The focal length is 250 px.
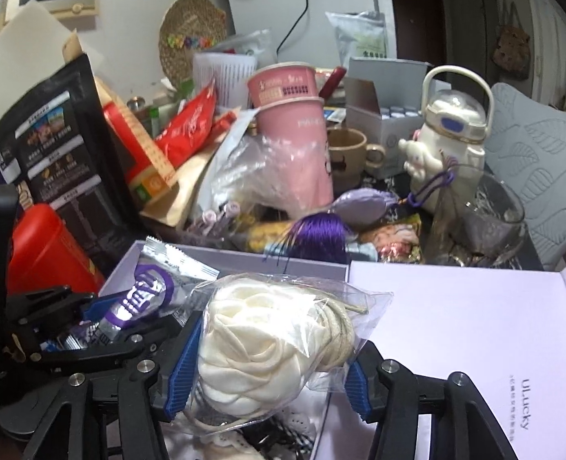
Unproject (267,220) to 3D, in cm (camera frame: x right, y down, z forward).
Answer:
(-1.5, -0.9, 23.7)

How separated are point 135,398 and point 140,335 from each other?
0.076m

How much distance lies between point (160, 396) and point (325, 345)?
0.065 meters

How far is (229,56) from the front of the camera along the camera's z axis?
0.302m

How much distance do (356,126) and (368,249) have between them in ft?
0.796

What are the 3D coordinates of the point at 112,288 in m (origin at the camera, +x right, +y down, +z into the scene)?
(-0.173, 0.056, 0.207)

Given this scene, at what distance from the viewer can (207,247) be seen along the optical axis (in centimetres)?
23.5

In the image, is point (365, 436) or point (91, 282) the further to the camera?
point (91, 282)

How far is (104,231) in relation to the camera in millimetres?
236

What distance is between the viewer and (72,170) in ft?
0.621

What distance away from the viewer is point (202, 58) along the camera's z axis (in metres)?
0.323

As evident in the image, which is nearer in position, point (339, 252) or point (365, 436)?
point (365, 436)

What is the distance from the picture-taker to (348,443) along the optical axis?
0.091 meters

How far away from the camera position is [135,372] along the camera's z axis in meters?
0.066

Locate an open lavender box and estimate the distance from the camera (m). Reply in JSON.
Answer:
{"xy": [233, 257], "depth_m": 0.212}

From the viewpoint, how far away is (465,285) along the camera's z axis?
0.478 feet

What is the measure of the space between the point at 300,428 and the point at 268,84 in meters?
0.297

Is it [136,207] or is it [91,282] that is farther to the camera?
[136,207]

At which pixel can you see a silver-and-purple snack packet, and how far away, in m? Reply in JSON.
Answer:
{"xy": [152, 294], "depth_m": 0.139}
